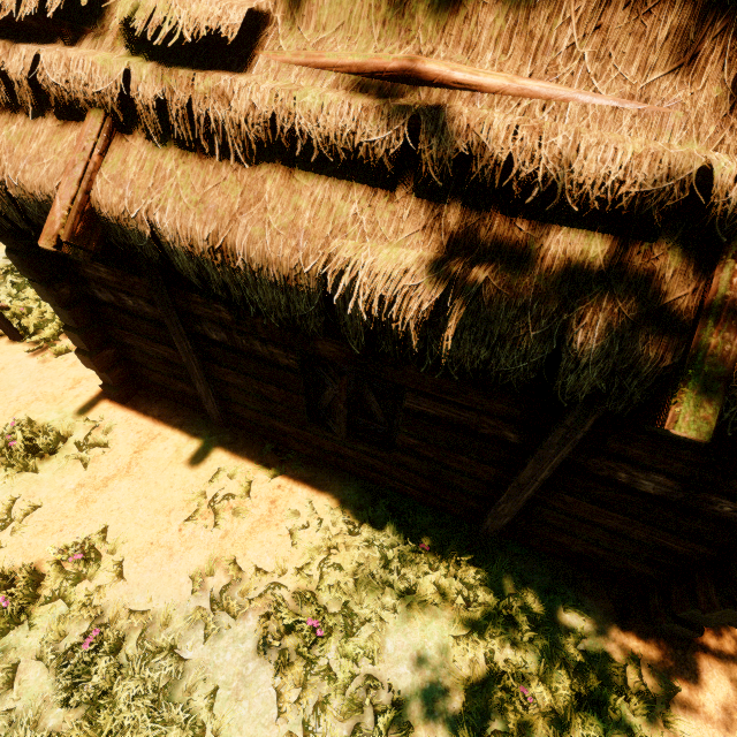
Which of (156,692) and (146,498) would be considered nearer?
(156,692)

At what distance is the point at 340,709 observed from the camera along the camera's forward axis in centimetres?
336

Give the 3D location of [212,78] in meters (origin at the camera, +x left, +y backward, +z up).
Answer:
(0.99, -2.33, 1.83)

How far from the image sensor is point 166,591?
407cm

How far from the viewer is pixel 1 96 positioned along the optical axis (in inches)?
119

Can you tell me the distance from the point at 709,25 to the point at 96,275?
17.3ft

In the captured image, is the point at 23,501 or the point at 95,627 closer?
the point at 95,627

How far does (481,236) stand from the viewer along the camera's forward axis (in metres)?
2.11

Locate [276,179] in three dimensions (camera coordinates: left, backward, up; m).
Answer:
(0.60, -2.42, 1.24)

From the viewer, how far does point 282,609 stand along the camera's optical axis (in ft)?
11.9

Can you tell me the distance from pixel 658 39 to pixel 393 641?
513 centimetres

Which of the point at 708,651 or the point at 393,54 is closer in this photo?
the point at 393,54

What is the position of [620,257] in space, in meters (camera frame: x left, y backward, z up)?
(-1.33, -1.95, 0.59)

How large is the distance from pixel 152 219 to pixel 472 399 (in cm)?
280

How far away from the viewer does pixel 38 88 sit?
2.93 meters

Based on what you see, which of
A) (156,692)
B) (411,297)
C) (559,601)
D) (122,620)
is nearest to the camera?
(411,297)

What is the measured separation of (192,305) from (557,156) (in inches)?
133

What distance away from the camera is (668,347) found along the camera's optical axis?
187 centimetres

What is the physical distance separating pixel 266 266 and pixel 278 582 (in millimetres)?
3563

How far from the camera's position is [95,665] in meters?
3.60

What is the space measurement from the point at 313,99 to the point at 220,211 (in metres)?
0.91

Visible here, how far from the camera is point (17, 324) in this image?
6.68 meters

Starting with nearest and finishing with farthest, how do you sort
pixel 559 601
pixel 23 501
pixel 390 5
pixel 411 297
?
pixel 411 297, pixel 390 5, pixel 559 601, pixel 23 501
